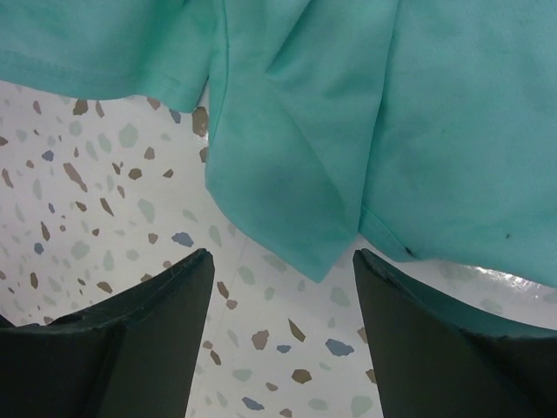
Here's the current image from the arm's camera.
Need depth of the point at (12,303) from the camera. 39.0 centimeters.
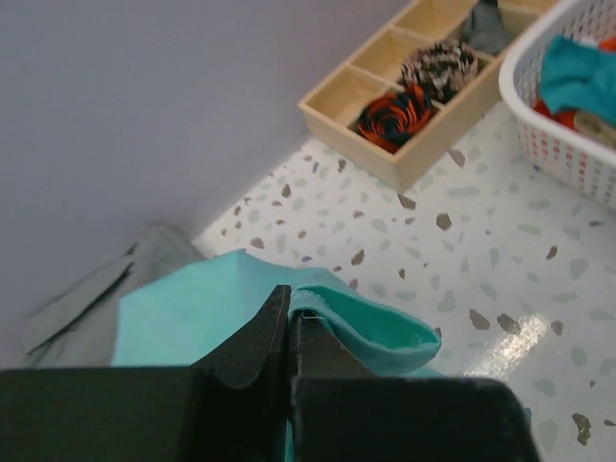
Need depth of the point at (542,300) from the camera. 30.5 centimeters.
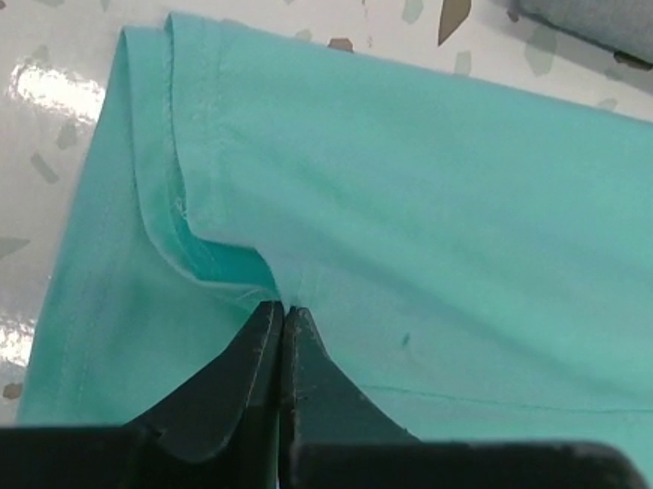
Need depth of the point at (206,120) from the camera. 18.5 centimeters.
